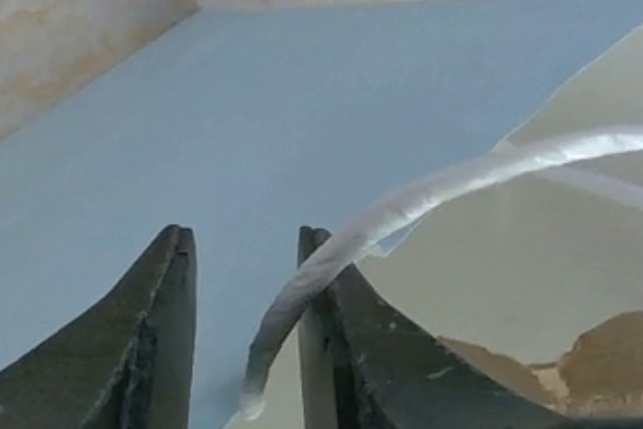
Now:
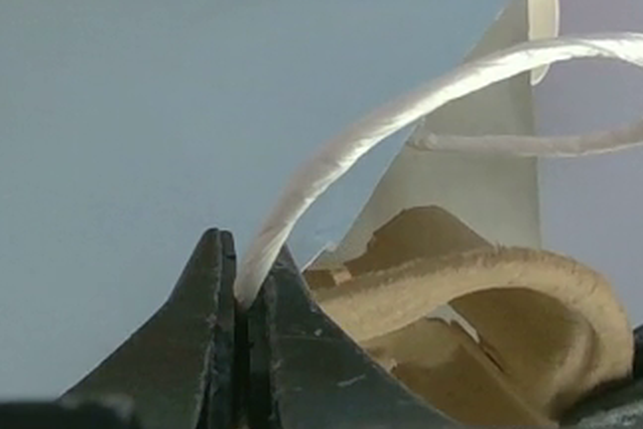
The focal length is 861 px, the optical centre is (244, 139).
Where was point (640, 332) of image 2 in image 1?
moved
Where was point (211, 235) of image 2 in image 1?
moved
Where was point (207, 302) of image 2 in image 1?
on the gripper
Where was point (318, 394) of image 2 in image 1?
on the gripper
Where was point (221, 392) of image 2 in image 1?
on the gripper
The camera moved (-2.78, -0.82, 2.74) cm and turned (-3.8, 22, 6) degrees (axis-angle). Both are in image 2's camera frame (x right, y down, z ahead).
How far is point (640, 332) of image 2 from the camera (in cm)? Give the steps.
Match in image 1: it moved, so can't triangulate
Estimated depth: about 18.6 cm
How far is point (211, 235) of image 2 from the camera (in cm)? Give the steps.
Match in image 1: it moved, so can't triangulate
Estimated depth: about 14.3 cm
